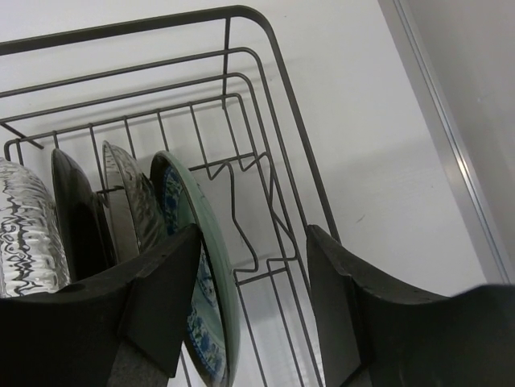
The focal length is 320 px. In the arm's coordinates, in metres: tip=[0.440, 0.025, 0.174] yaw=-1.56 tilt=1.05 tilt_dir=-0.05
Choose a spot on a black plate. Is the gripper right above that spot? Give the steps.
Black plate: at (81, 217)
Where the gripper would land: (242, 239)
Offset right in the picture ≈ -0.091 m
Offset up in the picture ≈ 0.008 m
Picture right, in the arm's axes = (cos(yaw), sin(yaw)) = (cos(-1.56), sin(-1.56)) = (0.011, -1.000)
Picture up, in the arm's axes = (-sin(yaw), cos(yaw)) = (1.000, 0.011)
Move = offset right * picture right + offset up * picture up = -0.091 * (0.011, -1.000) + 0.008 * (1.000, 0.011) = (0.007, 0.091) m
New position = tip + move = (0.440, 0.025) + (0.007, 0.091) = (0.447, 0.116) m
Distance to move = sqrt(0.007^2 + 0.091^2) = 0.091 m
Lined up (within 0.02 m)? 0.091 >= 0.02, so no
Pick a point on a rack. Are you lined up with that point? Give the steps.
Rack: at (261, 157)
Where the gripper would land: (242, 239)
Offset right in the picture ≈ 0.018 m
Offset up in the picture ≈ 0.081 m
Picture right, in the arm's axes = (cos(yaw), sin(yaw)) = (cos(-1.56), sin(-1.56)) = (0.011, -1.000)
Picture up, in the arm's axes = (-sin(yaw), cos(yaw)) = (1.000, 0.011)
Move = offset right * picture right + offset up * picture up = 0.018 * (0.011, -1.000) + 0.081 * (1.000, 0.011) = (0.081, -0.017) m
New position = tip + move = (0.440, 0.025) + (0.081, -0.017) = (0.521, 0.008) m
Distance to move = sqrt(0.081^2 + (-0.017)^2) = 0.083 m
Lined up (within 0.02 m)? 0.083 >= 0.02, so no
